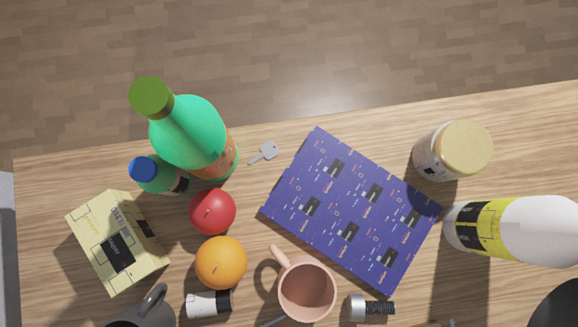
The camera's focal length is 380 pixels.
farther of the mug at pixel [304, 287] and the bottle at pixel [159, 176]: the mug
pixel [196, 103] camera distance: 37 centimeters
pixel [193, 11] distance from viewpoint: 139 centimeters
